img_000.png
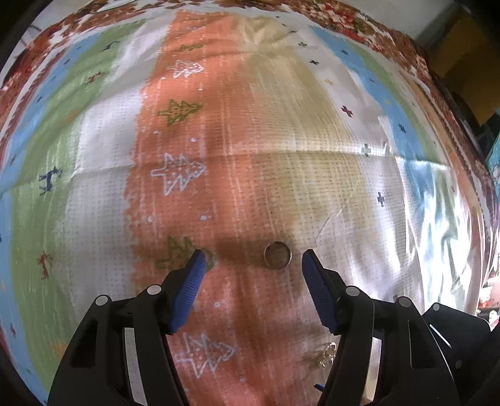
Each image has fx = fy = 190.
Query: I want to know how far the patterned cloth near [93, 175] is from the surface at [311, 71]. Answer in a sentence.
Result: As the crow flies, the patterned cloth near [93, 175] to the surface at [311, 71] is 292 millimeters.
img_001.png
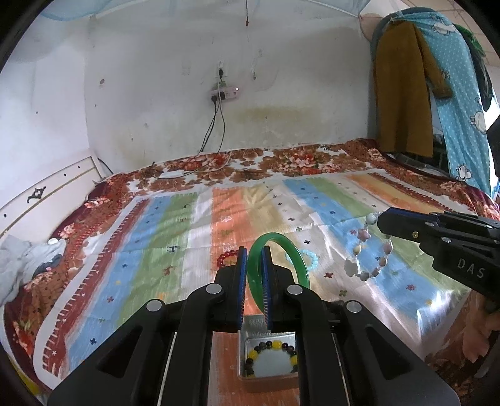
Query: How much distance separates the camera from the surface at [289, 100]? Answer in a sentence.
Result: Relative to the camera, the surface at [289, 100] sits at a depth of 1093 millimeters.
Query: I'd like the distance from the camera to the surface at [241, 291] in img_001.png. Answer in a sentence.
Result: From the lens, the surface at [241, 291] in img_001.png is about 81 millimeters away.
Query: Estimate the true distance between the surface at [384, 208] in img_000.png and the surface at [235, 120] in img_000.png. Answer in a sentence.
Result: The direct distance between the surface at [384, 208] in img_000.png and the surface at [235, 120] in img_000.png works out to 174 millimeters.
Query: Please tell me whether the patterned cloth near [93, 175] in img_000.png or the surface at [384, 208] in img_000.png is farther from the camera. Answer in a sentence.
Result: As for the patterned cloth near [93, 175] in img_000.png and the surface at [384, 208] in img_000.png, the farther away is the surface at [384, 208] in img_000.png.
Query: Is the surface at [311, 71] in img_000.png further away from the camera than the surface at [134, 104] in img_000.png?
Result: Yes.
